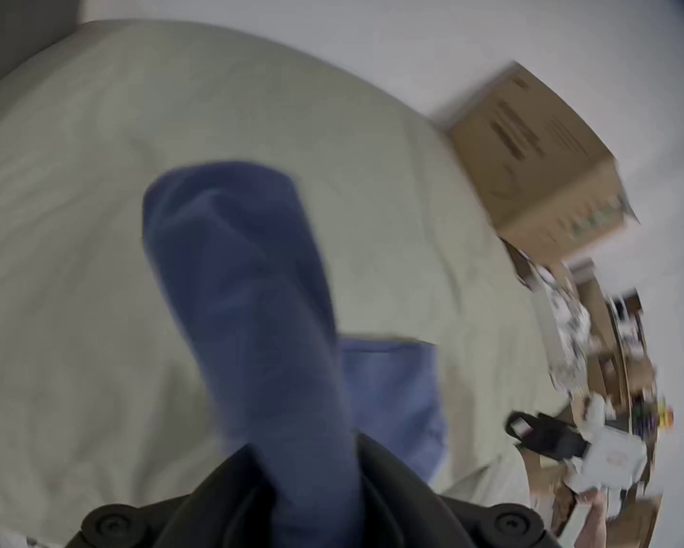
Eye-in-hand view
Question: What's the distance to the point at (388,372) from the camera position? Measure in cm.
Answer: 32.9cm

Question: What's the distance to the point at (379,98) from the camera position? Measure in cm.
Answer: 91.6cm

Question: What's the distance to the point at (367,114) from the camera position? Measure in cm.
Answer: 73.8cm

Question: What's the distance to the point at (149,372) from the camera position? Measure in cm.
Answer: 19.1cm

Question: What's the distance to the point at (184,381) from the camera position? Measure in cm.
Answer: 20.6cm

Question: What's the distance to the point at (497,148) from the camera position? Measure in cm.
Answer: 83.5cm

